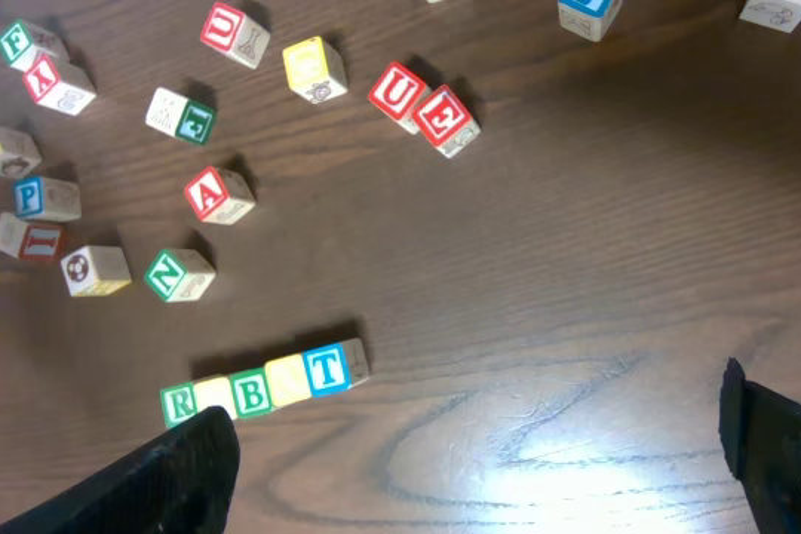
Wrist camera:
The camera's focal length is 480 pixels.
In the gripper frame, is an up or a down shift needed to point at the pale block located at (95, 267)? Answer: The gripper should go down.
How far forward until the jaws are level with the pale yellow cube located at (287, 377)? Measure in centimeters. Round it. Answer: I'd say 18 cm.
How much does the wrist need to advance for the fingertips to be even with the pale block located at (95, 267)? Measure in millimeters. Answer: The pale block located at (95, 267): 256 mm.
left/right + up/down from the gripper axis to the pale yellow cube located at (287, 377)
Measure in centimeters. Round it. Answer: It's 12 cm left and 13 cm down.
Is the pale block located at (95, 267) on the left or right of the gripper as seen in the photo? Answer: For the pale block located at (95, 267), it's left.
